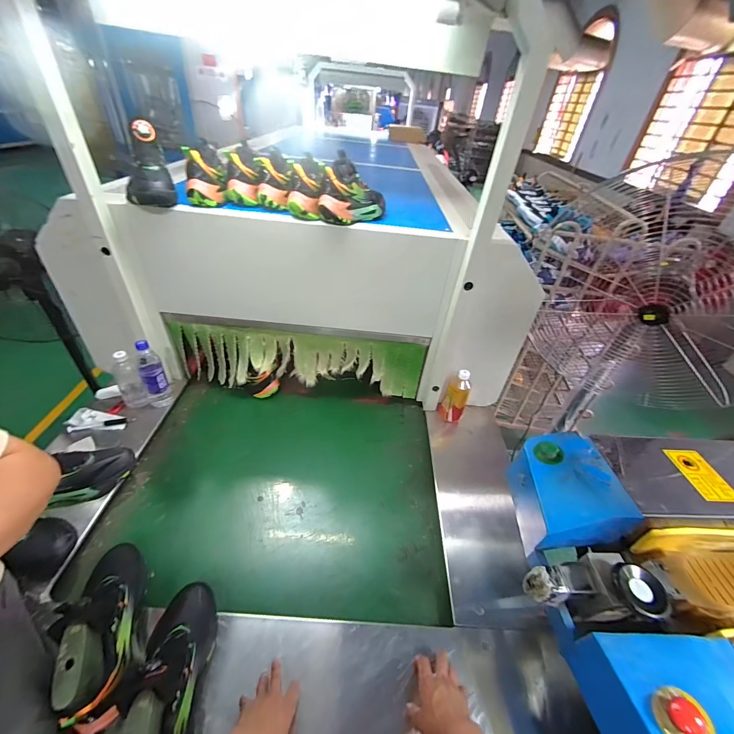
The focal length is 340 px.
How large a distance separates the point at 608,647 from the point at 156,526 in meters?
0.87

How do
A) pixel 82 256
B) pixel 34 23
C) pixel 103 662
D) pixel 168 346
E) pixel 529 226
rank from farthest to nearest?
pixel 529 226
pixel 168 346
pixel 82 256
pixel 34 23
pixel 103 662

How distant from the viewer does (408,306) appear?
0.93 m

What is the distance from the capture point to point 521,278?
2.766 ft

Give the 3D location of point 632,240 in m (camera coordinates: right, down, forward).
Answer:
(0.957, -0.456, 1.221)

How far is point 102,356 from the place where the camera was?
0.98 m

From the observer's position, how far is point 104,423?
0.91 m

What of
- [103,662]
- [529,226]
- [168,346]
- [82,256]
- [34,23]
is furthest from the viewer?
[529,226]

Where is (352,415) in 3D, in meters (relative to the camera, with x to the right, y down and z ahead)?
(-0.046, 0.158, 1.100)

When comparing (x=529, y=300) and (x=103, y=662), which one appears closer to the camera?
(x=103, y=662)

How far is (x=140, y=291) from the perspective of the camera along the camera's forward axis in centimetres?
88.2

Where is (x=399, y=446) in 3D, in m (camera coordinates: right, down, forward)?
(0.098, 0.240, 1.019)

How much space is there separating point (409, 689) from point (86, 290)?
1.12 meters

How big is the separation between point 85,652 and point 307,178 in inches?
35.50

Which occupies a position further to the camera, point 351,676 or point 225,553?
point 225,553

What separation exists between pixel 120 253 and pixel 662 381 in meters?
1.61

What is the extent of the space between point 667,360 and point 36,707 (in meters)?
1.52

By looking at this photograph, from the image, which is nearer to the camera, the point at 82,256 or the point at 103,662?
the point at 103,662

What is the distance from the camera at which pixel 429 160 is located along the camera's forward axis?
67.09 inches

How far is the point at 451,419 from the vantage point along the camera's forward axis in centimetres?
105.9

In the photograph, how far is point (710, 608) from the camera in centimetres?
54.7

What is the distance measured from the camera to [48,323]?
1144 mm

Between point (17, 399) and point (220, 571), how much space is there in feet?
4.72
